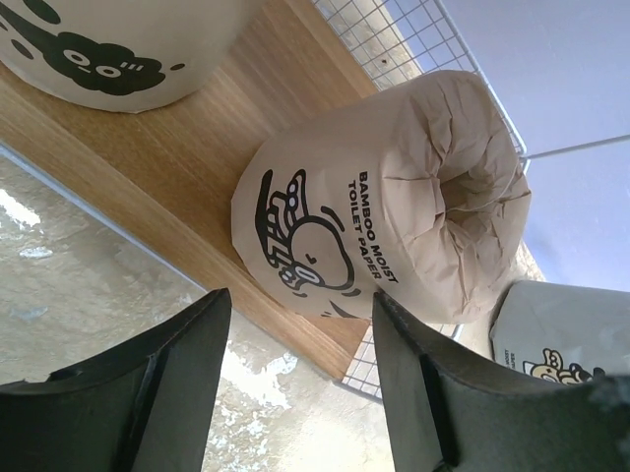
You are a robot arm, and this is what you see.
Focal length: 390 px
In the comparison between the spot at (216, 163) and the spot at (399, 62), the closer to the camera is the spot at (216, 163).
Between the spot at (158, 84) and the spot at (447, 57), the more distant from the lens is the spot at (447, 57).
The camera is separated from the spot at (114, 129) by seven inches.
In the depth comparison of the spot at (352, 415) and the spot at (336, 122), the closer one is the spot at (336, 122).
